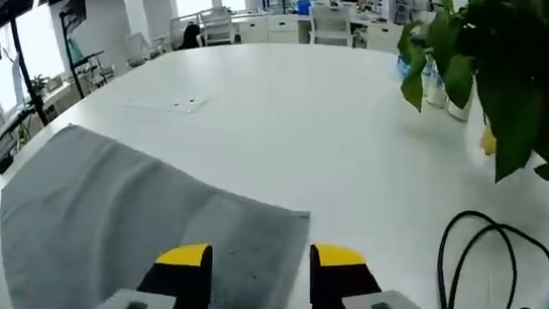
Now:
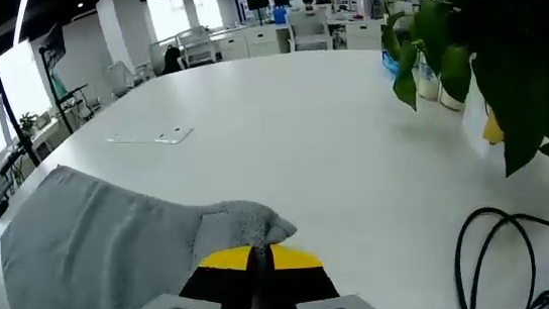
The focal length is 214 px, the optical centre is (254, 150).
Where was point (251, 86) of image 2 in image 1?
[268, 70]
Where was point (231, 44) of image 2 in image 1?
[252, 29]
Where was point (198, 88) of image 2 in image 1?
[215, 65]
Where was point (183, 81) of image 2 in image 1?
[200, 57]
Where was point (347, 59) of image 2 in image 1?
[364, 58]
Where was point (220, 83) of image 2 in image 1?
[238, 63]
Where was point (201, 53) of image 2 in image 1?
[220, 33]
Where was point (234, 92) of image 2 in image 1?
[250, 73]
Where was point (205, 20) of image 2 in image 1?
[228, 2]
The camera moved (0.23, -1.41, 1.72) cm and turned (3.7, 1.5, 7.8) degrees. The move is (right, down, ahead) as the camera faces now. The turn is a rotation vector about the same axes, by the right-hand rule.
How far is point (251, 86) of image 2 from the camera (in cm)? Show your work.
Match in image 1: (268, 70)
Lens distortion: small
Without the rotation = (268, 70) rotated by (-3.7, -1.5, -7.8) degrees = (252, 85)
Shift in x = 252 - 251 = 1 px, too small to triangulate
Estimated depth ≈ 50.8 cm
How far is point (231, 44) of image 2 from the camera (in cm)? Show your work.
Match in image 1: (252, 29)
Lens distortion: too large to triangulate
Estimated depth ≈ 252.6 cm
